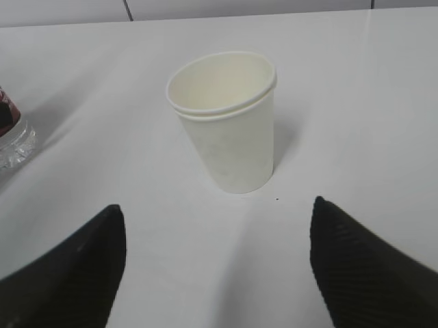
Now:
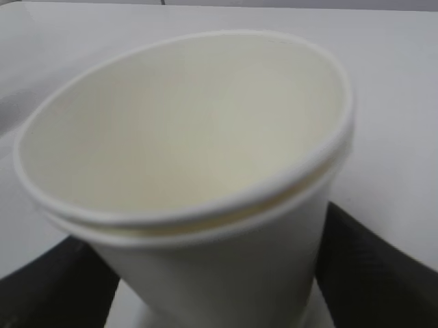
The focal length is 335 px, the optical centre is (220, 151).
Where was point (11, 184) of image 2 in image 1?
[91, 148]
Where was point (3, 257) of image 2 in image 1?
[112, 177]
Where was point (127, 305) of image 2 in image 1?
[191, 176]
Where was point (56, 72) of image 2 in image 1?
[73, 80]
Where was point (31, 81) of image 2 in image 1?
[57, 89]
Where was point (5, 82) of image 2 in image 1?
[33, 93]
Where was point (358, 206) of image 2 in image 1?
[288, 119]
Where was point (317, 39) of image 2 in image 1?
[254, 37]
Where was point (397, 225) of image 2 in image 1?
[305, 123]
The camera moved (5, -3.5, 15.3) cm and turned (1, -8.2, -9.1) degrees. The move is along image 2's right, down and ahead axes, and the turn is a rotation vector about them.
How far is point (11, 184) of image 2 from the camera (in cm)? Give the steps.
In image 1: (91, 148)
Lens distortion: small
Corrected for the turn = (91, 148) rotated by (-1, 8.2, 9.1) degrees = (145, 138)
Shift in x = 145 - 11 = 134 px
Pixels from centre = 145 - 220 = -75 px
Depth = (focal length * move right - pixels from centre * move ahead) / shift = (335 * 5 - (-75) * 15.3) / 134 = (1675 - (-1147.5)) / 134 = 2822.5 / 134 = 21.1 cm
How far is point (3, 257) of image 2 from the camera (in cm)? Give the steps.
In image 1: (112, 177)
Lens distortion: small
Corrected for the turn = (112, 177) rotated by (-1, 8.2, 9.1) degrees = (160, 169)
Shift in x = 160 - 3 = 157 px
Pixels from centre = 160 - 220 = -60 px
Depth = (focal length * move right - pixels from centre * move ahead) / shift = (335 * 5 - (-60) * 15.3) / 157 = (1675 - (-918)) / 157 = 2593 / 157 = 16.5 cm
